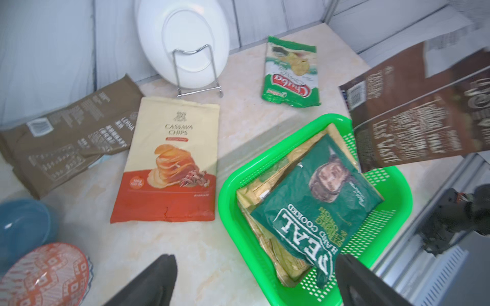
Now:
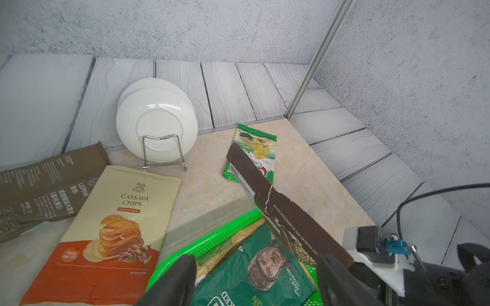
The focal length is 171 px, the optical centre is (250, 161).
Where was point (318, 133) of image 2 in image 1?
[369, 34]
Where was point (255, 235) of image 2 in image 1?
[312, 151]
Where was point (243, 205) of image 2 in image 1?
[290, 127]
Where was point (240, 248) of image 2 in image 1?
[299, 164]
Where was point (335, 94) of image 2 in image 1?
out of view
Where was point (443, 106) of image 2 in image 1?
out of view
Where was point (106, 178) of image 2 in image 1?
[146, 110]
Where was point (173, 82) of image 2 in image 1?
out of view
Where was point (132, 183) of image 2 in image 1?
[172, 112]
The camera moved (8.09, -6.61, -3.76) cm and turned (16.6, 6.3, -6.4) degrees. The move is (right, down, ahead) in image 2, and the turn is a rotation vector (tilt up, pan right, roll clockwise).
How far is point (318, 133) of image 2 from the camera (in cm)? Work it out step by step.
Match in image 1: (369, 34)
Lens distortion: small, but non-square pixels can throw off triangulation
Depth: about 83.2 cm
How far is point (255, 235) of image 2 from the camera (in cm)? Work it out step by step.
Match in image 1: (312, 151)
Lens distortion: small
With the camera's turn undone = (312, 151) rotated by (-16.6, -6.3, 6.4) degrees = (291, 207)
Disparity in x = 291 - 255 = 36 px
Pixels from centre = 291 - 250 = 41 px
Depth = (focal length * move right - pixels from centre * move ahead) / disparity = (171 * 8.09 - 41 * (-3.76)) / 36 = (1383.39 - (-154.16)) / 36 = 1537.55 / 36 = 42.7 cm
